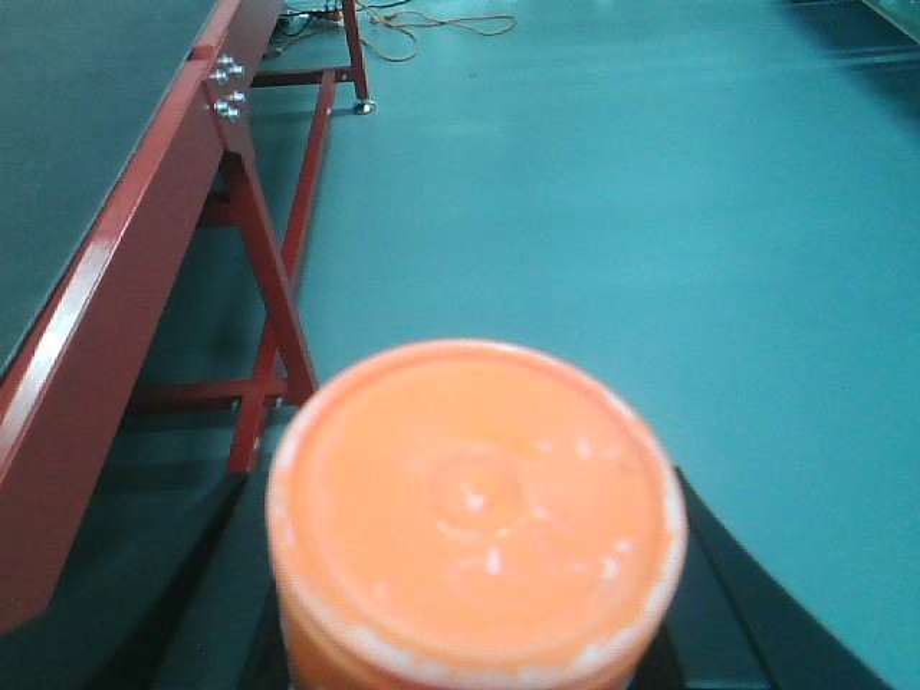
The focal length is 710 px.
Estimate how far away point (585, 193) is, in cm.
195.3
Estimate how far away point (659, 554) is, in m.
0.08
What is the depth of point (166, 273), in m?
0.72
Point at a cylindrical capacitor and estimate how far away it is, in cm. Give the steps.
Location: (475, 496)
Edge pixels: (266, 514), (684, 514)
Apparent size = 684 - 266 = 418 px
Actual size ≈ 5.1 cm
Distance = focal length × actual size / apparent size = 710 × 5.1 / 418 = 8.7 cm
